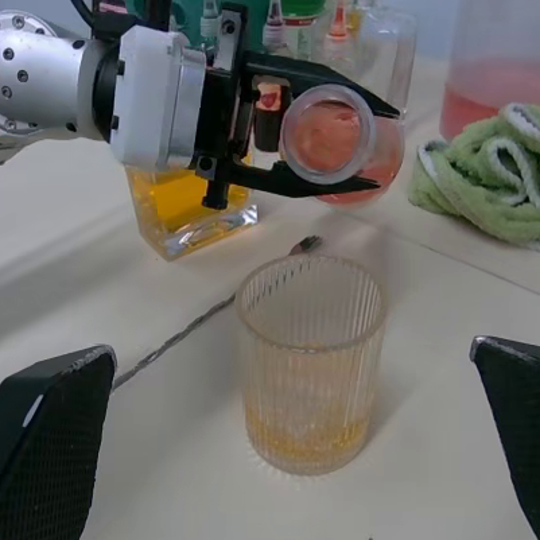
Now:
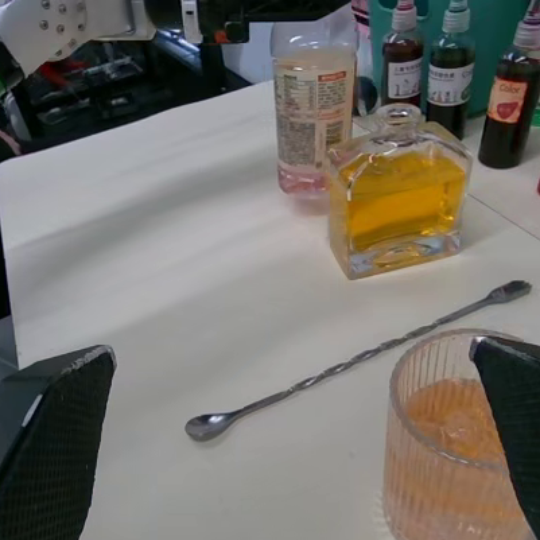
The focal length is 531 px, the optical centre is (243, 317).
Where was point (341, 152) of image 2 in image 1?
hidden
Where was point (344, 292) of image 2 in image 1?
[164, 274]
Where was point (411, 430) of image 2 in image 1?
[261, 341]
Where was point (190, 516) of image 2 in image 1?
hidden
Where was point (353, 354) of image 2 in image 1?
[187, 323]
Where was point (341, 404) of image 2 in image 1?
[187, 367]
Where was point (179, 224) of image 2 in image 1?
out of view
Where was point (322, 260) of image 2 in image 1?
[137, 249]
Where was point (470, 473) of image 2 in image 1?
[316, 364]
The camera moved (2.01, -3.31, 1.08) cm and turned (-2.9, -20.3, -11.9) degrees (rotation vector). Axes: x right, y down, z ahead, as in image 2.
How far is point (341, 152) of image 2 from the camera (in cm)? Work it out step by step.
In image 1: hidden, so can't triangulate
Depth by eye ≈ 38.3 cm
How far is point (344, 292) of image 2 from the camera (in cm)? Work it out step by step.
In image 1: (164, 274)
Lens distortion: small
Corrected for the turn = (164, 274) rotated by (2.9, 20.3, 11.9) degrees = (367, 250)
Disparity in y = 250 - 292 = -42 px
Pixels from centre = 250 - 317 = -67 px
Depth = (focal length × move down - pixels from centre × move ahead) / disparity = (531 × (-3.31) - (-67) × 1.08) / (-42) = (-1757.61 - (-72.36)) / (-42) = -1685.25 / (-42) = 40.1 cm
